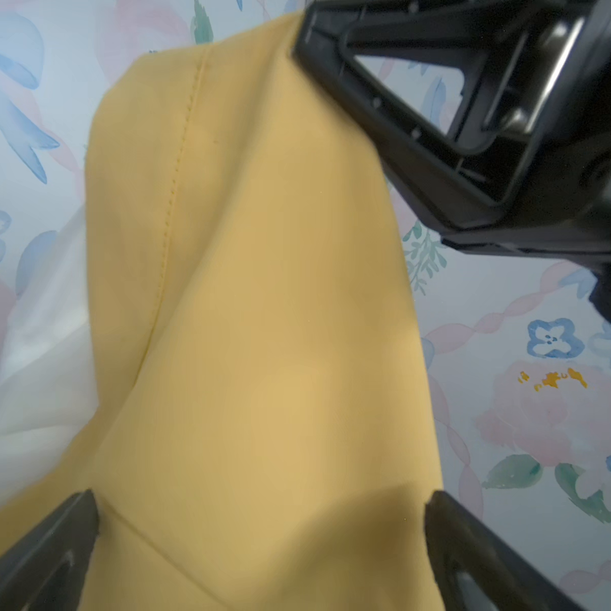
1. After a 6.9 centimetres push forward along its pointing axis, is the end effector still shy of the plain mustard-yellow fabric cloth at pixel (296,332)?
no
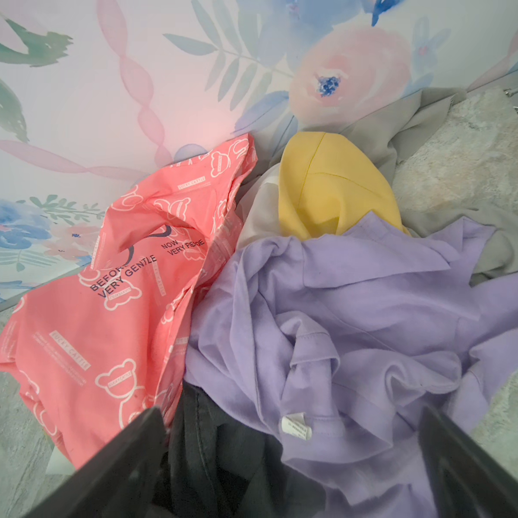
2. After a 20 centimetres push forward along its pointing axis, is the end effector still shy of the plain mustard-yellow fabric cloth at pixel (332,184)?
yes
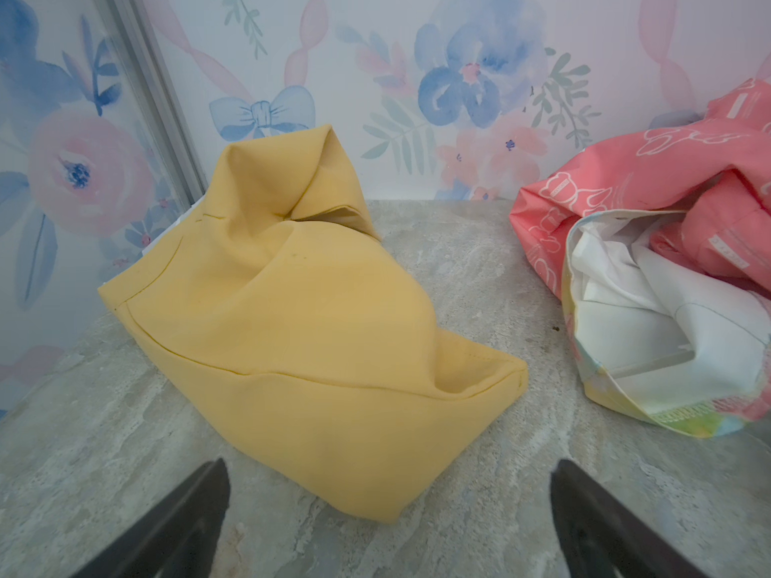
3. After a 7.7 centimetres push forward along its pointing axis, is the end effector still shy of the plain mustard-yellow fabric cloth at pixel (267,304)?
yes
